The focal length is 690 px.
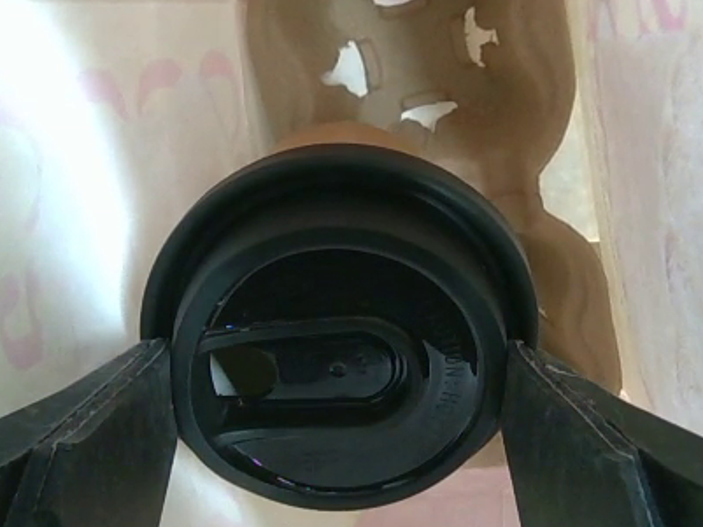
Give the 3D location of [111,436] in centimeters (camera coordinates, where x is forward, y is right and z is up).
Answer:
(10.3, -3.6, -2.6)

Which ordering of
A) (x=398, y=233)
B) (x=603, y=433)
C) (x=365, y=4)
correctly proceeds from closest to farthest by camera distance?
(x=603, y=433)
(x=398, y=233)
(x=365, y=4)

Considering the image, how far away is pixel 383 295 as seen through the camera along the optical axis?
0.135m

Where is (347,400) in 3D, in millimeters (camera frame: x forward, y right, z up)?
(145, -1, -28)

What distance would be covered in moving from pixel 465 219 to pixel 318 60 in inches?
4.14

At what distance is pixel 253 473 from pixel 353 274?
0.050m

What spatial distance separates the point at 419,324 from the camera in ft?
0.447

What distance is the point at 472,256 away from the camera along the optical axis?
136mm

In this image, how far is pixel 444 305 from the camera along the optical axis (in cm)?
13.4

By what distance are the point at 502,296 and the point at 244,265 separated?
0.052 meters

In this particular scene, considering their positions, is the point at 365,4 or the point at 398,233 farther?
the point at 365,4

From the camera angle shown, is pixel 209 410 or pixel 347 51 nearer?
pixel 209 410

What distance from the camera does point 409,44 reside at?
0.217m

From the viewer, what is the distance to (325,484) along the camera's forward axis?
150mm

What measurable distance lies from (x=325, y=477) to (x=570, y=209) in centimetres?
13.7

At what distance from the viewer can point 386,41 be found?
0.217 meters

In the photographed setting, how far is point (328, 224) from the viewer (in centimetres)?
12.7

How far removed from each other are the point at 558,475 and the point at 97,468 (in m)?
0.069

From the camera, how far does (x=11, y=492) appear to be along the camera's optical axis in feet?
0.242

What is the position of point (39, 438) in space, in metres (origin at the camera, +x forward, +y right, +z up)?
(0.088, -0.040, -0.022)

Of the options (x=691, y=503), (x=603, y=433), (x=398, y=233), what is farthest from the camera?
(x=398, y=233)

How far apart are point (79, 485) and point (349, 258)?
2.44 inches

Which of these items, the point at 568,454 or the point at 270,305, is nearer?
the point at 568,454
